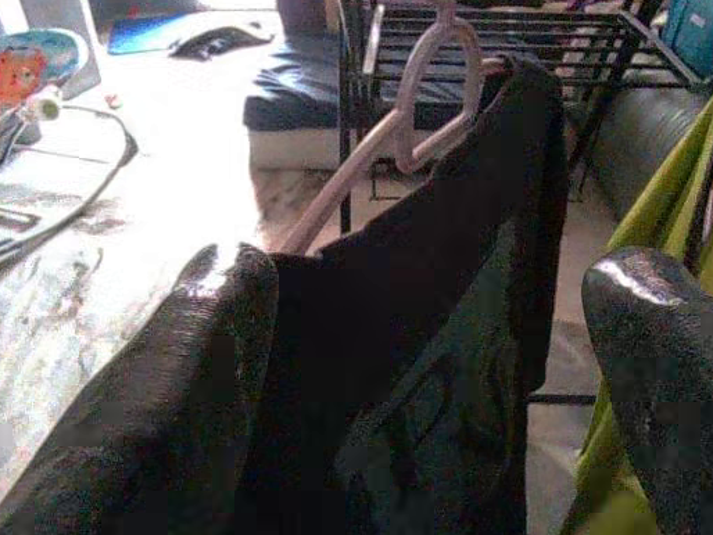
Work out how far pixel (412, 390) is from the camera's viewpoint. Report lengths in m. 0.33 metres or so.
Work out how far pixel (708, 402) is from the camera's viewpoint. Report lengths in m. 0.06 metres or so.
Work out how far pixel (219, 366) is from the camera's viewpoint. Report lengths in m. 0.07 metres or so.
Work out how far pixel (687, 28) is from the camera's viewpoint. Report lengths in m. 0.98 metres or so.
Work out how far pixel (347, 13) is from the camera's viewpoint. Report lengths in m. 0.78 metres or so.
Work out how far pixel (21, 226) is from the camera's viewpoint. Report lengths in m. 1.33 metres or so.
